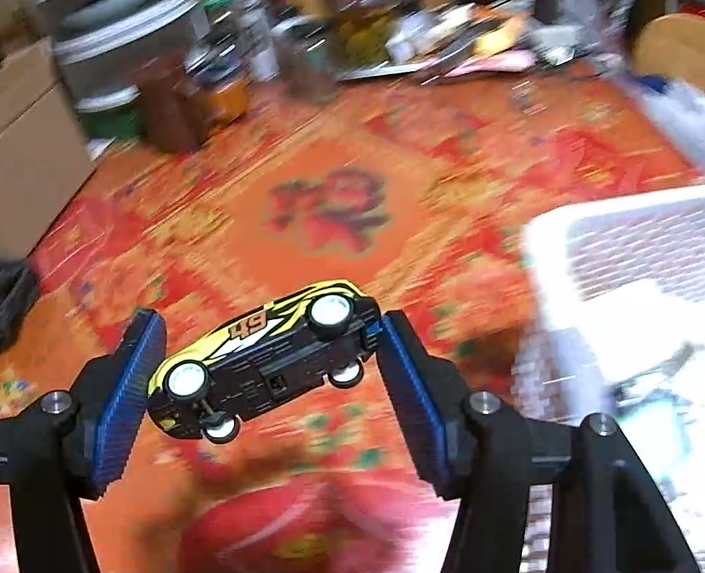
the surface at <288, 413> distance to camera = 28.8 centimeters
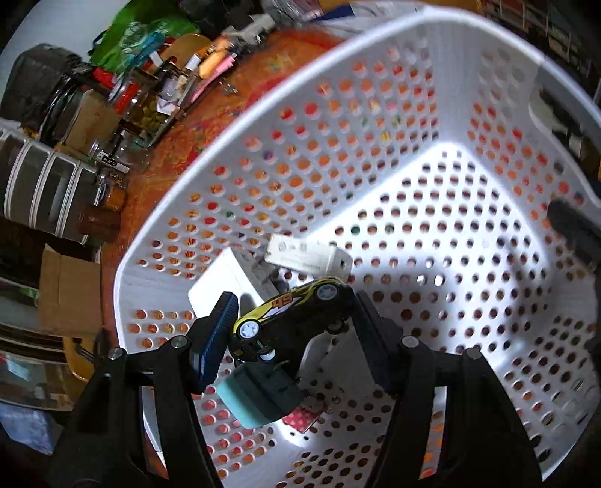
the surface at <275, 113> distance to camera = 10.4 centimeters
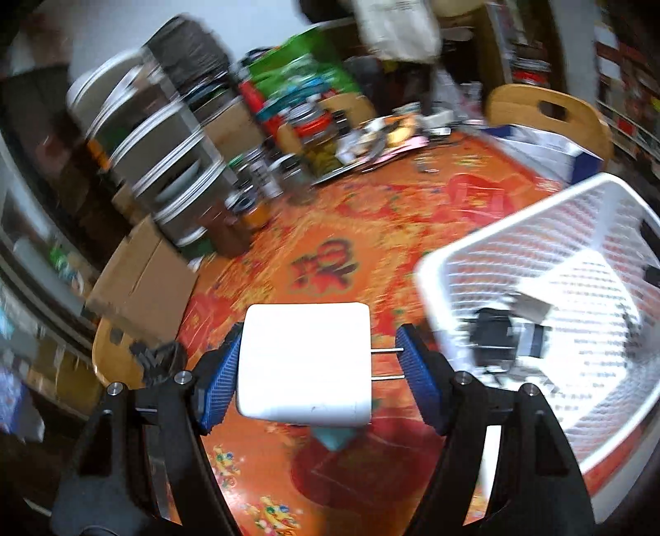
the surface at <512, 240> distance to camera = 19.4 centimeters
